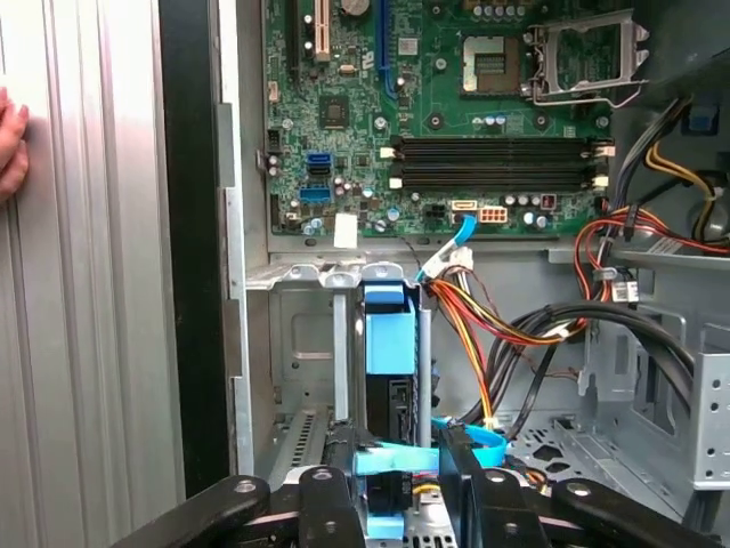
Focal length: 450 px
Input: Estimate, in the real 3D scene, the distance from the mobo at (x=456, y=114) to the spot at pixel (x=557, y=354). Use inches.
Output: around 7.8 inches
Input: Give an estimate of the distance between the disk at (x=388, y=336) and the spot at pixel (x=148, y=127). Use inches.
Output: around 10.5 inches
Input: Is the disk at (x=388, y=336) more remote from the camera than the mobo at (x=456, y=114)? Write 1 for yes and 0 for no.
Output: 0
Input: how far away is the spot at pixel (x=270, y=435) from the spot at pixel (x=608, y=339)
Use inches.
Output: around 9.2 inches
Input: What distance separates the spot at pixel (x=662, y=265) from the spot at pixel (x=38, y=80)? Use inches.
Output: around 17.8 inches
Input: Find which of the spot at pixel (x=608, y=339) and the spot at pixel (x=148, y=127) lies farther from the camera.
Output: the spot at pixel (x=148, y=127)
Input: What's the difference between how far the spot at pixel (x=38, y=80) is and how far the spot at pixel (x=662, y=265) is from the camera? Use inches.
Output: around 2.7 inches
